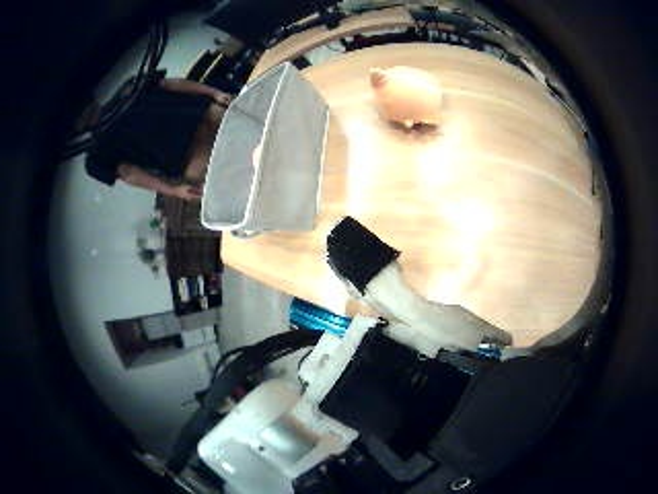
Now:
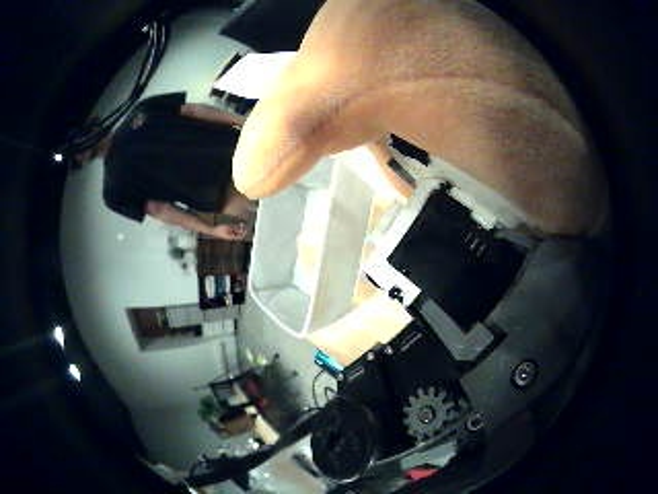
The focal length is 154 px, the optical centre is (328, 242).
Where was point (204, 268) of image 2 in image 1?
[175, 270]
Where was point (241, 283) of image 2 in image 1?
[216, 283]
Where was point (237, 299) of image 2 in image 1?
[213, 301]
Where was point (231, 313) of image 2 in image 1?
[209, 319]
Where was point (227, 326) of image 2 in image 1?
[207, 333]
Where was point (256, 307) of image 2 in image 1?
[233, 306]
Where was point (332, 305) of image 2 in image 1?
[288, 194]
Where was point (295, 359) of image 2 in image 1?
hidden
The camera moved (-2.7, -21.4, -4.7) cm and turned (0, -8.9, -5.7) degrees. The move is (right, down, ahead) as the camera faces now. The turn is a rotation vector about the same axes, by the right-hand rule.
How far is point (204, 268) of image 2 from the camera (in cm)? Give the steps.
Same point in image 1: (175, 270)
Lens distortion: too large to triangulate
Depth by eye ~ 186.9 cm
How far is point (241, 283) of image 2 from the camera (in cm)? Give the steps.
Same point in image 1: (216, 283)
Lens distortion: too large to triangulate
Depth by eye ~ 258.7 cm
